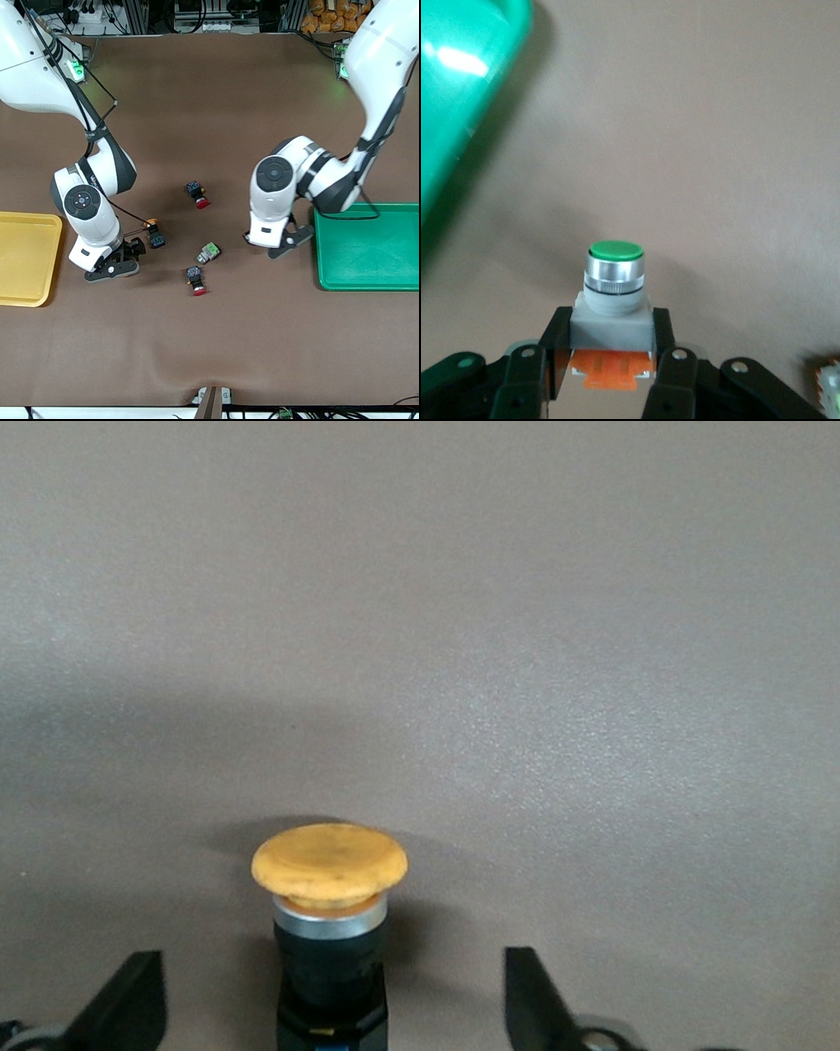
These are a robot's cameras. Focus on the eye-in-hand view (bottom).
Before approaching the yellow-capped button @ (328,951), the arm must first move 0.000 meters to the left and 0.013 meters up.
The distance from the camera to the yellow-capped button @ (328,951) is 0.143 meters.
